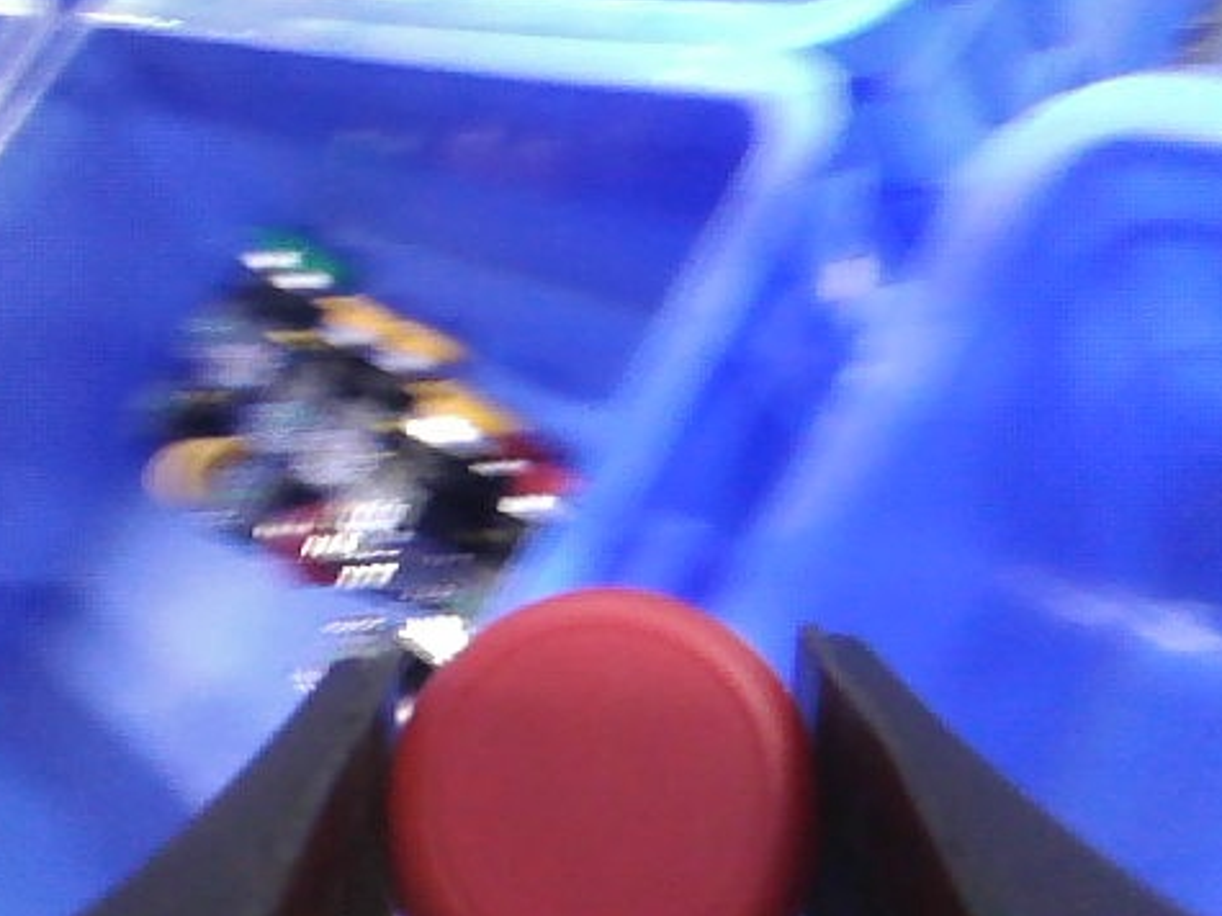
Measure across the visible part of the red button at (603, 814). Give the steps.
True size ~ 3.2 cm
Opposite edges: (392, 814), (811, 814)
Size in pixels = 811 - 392 = 419 px
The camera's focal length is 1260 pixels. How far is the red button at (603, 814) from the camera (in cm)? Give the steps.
Depth = focal length * true size / size in pixels = 1260 * 3.2 / 419 = 9.6 cm
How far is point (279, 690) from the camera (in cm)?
48.8
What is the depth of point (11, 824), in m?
0.47
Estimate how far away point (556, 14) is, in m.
0.33
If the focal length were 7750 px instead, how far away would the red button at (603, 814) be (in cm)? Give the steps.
Depth = focal length * true size / size in pixels = 7750 * 3.2 / 419 = 59.2 cm
